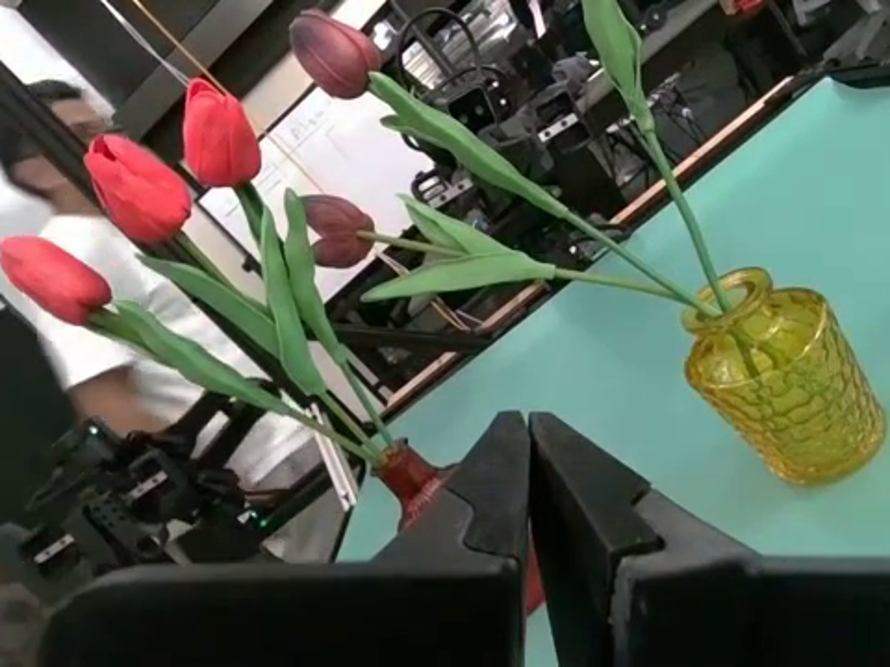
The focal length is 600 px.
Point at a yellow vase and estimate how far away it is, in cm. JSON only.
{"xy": [774, 371], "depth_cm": 26.0}
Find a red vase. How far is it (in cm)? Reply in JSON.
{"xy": [412, 478], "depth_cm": 34.7}
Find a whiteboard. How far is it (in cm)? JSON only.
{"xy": [332, 154], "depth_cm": 322.3}
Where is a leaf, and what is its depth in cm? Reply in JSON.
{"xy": [507, 267], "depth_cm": 31.7}
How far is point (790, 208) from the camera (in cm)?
52.0
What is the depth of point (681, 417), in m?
0.405
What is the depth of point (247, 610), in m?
0.035
